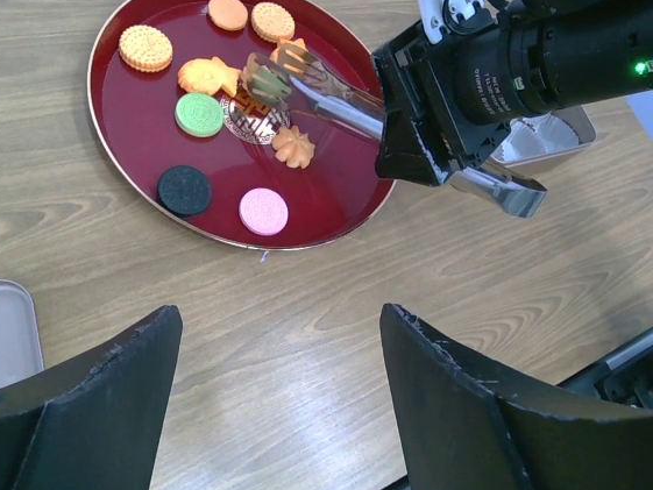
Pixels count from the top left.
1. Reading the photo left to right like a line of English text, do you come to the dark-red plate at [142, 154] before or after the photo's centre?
before
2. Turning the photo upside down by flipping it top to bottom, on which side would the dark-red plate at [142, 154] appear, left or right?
left
